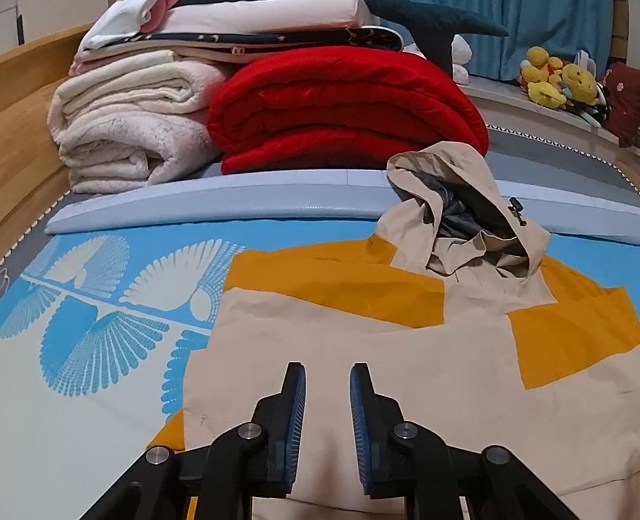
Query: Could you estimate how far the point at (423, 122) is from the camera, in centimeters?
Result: 50.2cm
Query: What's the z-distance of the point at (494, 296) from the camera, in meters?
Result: 0.310m
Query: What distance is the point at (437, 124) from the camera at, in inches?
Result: 19.3in
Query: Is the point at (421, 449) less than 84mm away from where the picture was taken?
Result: yep
